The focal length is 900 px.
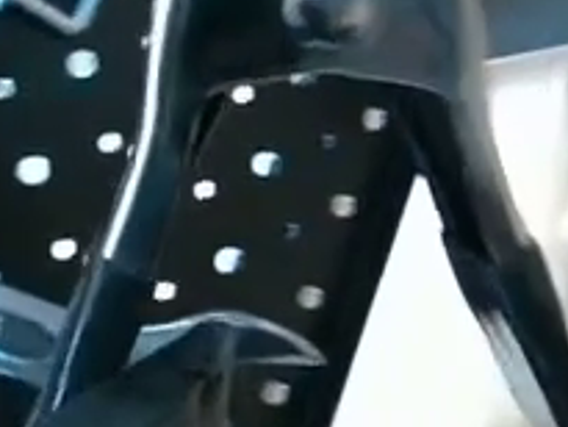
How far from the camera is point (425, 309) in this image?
248mm

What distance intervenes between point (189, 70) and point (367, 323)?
0.170 m

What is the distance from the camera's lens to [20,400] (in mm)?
193

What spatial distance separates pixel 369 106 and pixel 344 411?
0.086 m

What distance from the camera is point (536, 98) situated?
0.805ft

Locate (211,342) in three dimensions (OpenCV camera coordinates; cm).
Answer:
(-0.7, 1.4, 9.8)

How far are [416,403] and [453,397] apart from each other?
1.4 centimetres

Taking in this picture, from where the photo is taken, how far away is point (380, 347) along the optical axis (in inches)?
10.06

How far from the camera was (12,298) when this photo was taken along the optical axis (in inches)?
5.15

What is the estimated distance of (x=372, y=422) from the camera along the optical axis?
24.7cm

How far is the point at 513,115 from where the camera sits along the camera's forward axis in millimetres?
251

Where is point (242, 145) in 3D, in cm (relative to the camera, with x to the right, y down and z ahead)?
(-0.9, -1.7, 22.1)

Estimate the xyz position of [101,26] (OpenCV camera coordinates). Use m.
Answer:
(-0.040, -0.041, 0.202)

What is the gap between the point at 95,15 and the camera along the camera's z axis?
201 millimetres

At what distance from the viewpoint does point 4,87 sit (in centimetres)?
19.2
